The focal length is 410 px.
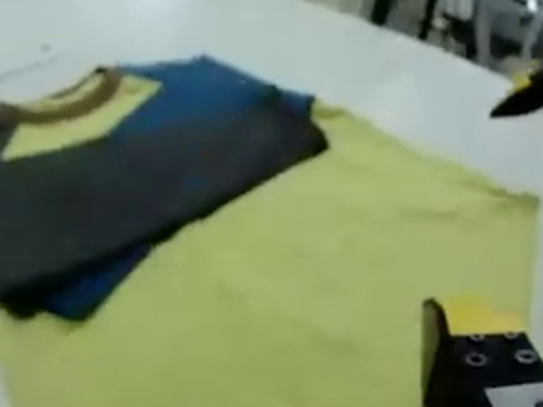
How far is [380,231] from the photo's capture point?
26.7cm

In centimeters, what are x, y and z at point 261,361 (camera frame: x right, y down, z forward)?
(-0.2, 7.6, 18.7)

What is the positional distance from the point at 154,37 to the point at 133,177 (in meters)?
0.28

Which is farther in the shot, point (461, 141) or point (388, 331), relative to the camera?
point (461, 141)

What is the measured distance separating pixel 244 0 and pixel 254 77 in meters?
0.33

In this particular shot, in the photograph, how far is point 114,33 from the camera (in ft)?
1.49

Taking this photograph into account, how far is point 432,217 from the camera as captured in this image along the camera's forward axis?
285 mm

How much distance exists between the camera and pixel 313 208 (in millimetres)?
274

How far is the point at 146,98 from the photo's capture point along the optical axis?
0.34 meters

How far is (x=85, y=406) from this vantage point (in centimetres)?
15.0

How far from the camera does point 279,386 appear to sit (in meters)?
0.18

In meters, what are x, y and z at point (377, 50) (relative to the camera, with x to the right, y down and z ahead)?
(0.155, -0.207, 0.535)

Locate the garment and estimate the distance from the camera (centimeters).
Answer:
(242, 258), 23.2 centimeters

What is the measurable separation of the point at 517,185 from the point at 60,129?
40.4 centimetres

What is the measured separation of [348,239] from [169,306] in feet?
0.39

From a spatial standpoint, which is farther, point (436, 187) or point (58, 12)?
point (58, 12)

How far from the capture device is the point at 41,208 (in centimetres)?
22.2
